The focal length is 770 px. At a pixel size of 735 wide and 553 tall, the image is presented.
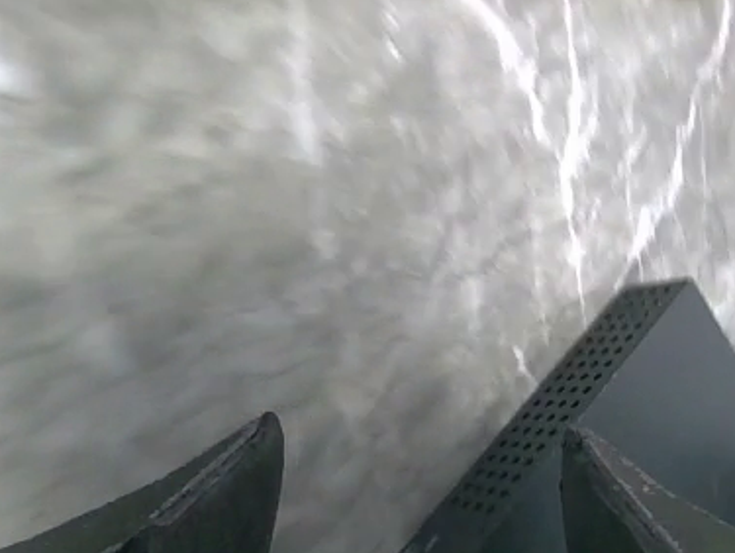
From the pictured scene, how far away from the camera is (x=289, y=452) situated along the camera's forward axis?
6.69 inches

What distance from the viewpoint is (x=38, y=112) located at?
0.158 m

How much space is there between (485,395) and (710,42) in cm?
15.1

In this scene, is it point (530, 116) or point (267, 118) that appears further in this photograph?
point (530, 116)

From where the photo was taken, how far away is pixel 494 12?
21.3 cm

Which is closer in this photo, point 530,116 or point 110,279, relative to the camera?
point 110,279

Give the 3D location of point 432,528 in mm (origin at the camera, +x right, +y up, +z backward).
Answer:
(15, -60, -177)

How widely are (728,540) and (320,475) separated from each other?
0.104 m

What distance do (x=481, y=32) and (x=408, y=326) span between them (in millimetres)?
83

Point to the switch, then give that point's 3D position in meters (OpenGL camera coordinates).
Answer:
[669,404], at (0.078, -0.033, -0.188)

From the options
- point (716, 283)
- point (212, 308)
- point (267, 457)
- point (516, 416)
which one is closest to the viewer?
point (267, 457)

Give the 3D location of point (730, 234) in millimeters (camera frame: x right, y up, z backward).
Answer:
(121, 14, -247)

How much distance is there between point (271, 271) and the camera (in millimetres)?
174

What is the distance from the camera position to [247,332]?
170mm

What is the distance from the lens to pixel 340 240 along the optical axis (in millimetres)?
183

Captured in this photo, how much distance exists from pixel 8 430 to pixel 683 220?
0.640 ft

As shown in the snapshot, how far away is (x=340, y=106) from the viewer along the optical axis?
187 millimetres

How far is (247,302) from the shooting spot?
171mm
